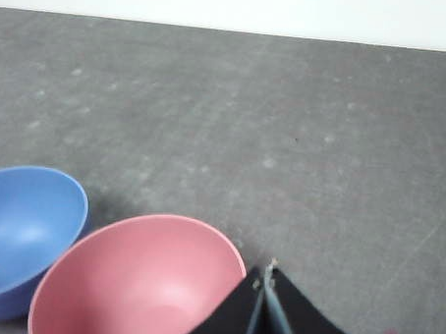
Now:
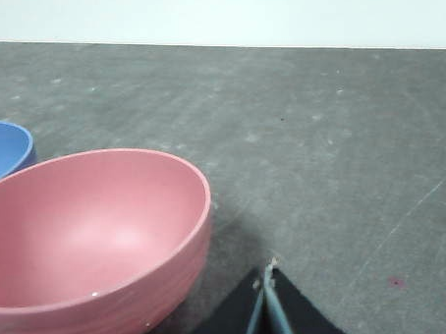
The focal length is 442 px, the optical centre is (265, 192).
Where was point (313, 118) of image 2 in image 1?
[326, 140]
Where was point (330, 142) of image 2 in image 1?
[340, 173]
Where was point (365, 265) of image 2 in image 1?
[367, 316]
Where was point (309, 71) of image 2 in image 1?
[323, 74]
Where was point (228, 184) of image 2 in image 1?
[250, 218]
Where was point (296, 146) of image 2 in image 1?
[309, 176]
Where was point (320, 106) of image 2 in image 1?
[332, 125]
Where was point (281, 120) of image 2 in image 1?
[296, 141]
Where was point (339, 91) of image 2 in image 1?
[350, 105]
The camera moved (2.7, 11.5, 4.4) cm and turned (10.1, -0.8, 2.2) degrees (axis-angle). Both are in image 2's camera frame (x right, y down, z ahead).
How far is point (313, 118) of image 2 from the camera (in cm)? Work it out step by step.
Same point in image 1: (326, 140)
Lens distortion: small
With the camera's turn undone = (326, 140) rotated by (-10.1, 0.8, -2.2) degrees = (331, 216)
Shift in y = 216 - 118 = 98 px
Pixels from centre = 216 - 192 = 24 px
Depth = (focal length * move down - pixels from centre * move ahead) / shift = (442 * 11.5 - 24 * 4.4) / 98 = (5083 - 105.6) / 98 = 4977.4 / 98 = 50.8 cm
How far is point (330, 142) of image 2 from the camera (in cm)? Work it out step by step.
Same point in image 1: (340, 173)
Lens distortion: small
With the camera's turn undone = (340, 173) rotated by (-10.1, 0.8, -2.2) degrees = (348, 248)
Shift in y = 248 - 142 = 106 px
Pixels from centre = 248 - 192 = 56 px
Depth = (focal length * move down - pixels from centre * move ahead) / shift = (442 * 11.5 - 56 * 4.4) / 106 = (5083 - 246.4) / 106 = 4836.6 / 106 = 45.6 cm
